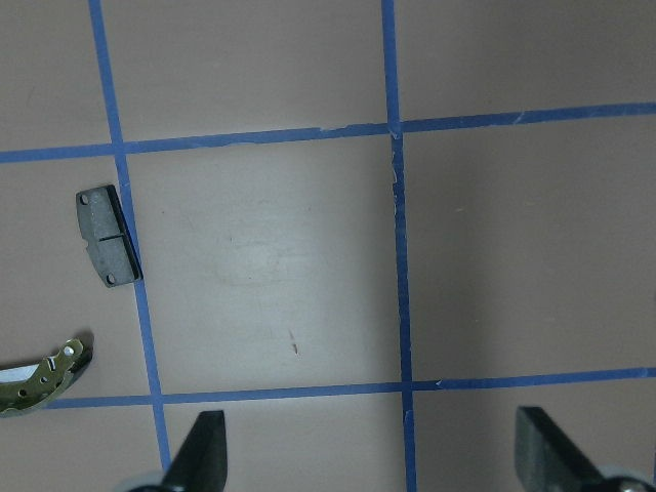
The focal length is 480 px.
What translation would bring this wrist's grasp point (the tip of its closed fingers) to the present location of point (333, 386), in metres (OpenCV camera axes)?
(-0.010, 0.075, 0.293)

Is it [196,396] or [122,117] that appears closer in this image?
[122,117]

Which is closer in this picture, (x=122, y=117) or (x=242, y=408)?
(x=122, y=117)

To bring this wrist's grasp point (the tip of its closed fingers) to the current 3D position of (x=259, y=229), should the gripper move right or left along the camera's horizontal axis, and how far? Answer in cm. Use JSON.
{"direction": "left", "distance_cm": 7.6}

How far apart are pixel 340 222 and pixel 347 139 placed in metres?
0.072

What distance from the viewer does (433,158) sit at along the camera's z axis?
40.8cm

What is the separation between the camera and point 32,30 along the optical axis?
1.302 feet

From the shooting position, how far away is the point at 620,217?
16.26 inches

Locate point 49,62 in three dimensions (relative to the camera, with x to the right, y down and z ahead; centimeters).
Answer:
(-23.8, -15.8, 40.2)

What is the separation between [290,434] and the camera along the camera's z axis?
46.5 cm

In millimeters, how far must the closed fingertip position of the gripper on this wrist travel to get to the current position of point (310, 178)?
282

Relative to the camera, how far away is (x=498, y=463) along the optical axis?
46.5cm

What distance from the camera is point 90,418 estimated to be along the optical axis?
46.8cm

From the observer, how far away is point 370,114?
0.402 metres

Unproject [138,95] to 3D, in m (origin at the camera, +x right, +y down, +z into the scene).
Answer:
(-0.164, -0.130, 0.405)

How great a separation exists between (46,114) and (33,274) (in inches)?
5.76

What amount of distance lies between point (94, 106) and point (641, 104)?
461 mm

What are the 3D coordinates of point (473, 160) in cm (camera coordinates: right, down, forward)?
(12.2, -7.5, 40.7)

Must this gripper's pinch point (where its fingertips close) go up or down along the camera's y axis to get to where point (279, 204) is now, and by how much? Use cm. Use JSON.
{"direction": "up", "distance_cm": 9.6}

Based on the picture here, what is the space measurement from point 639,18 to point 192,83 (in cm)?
36.9

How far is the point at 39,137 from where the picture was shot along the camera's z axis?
0.415m

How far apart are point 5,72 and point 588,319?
557 mm

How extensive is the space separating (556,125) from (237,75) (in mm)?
271

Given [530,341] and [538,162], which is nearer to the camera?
[538,162]

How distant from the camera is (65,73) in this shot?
0.403 metres
